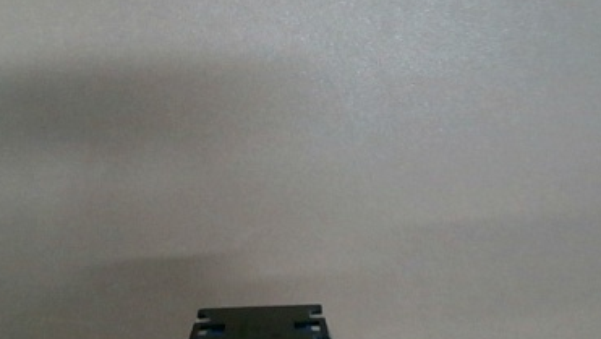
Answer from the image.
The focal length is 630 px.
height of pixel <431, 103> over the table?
Approx. 0.0 in.

